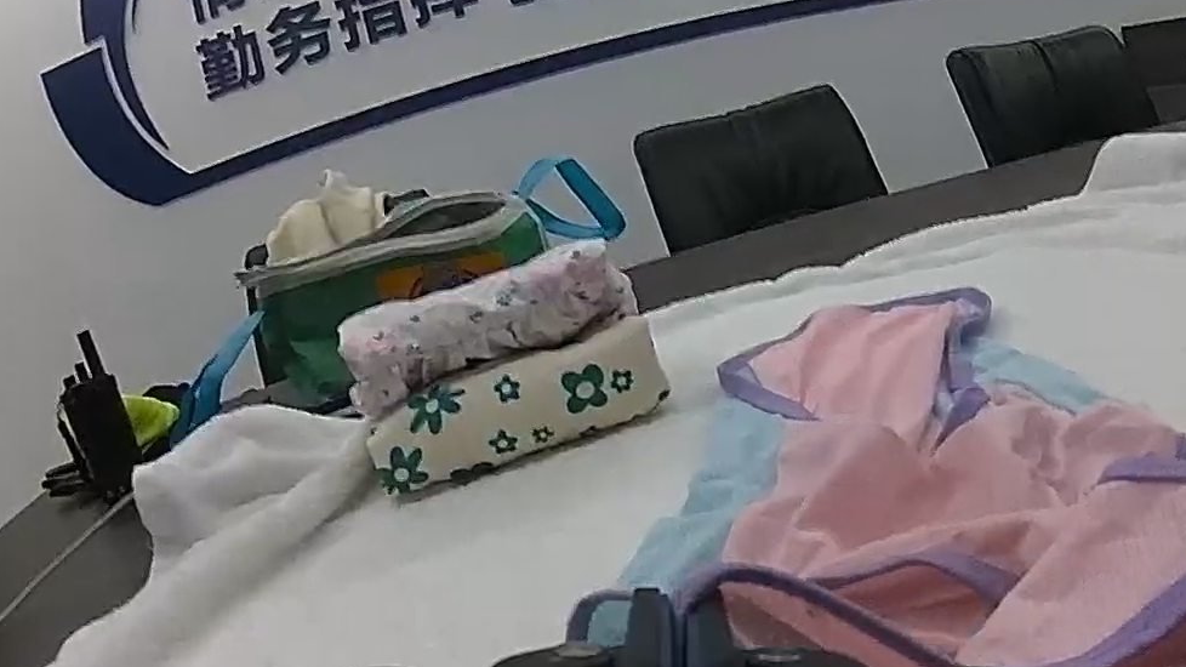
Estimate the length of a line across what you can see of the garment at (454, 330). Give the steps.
True size ~ 16.3 cm
Opposite edges: (349, 371), (614, 268)
Size in the image = sqrt((614 - 349)**2 + (371 - 268)**2) = 284 px
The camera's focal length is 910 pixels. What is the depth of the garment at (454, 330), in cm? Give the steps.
Distance = focal length * true size / size in the image = 910 * 16.3 / 284 = 52.2 cm
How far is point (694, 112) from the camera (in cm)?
276.6
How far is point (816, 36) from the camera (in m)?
2.80
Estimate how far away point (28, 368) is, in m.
2.37
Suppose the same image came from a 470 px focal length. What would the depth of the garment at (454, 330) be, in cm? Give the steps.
Distance = focal length * true size / size in the image = 470 * 16.3 / 284 = 27.0 cm
